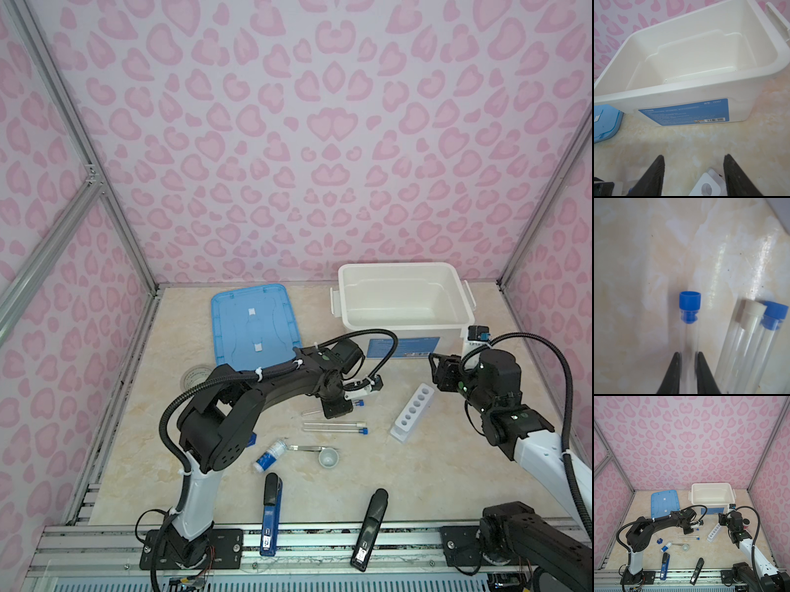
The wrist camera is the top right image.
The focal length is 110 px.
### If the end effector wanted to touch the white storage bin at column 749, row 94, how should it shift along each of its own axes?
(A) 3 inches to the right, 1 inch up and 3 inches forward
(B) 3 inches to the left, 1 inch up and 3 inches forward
(A)

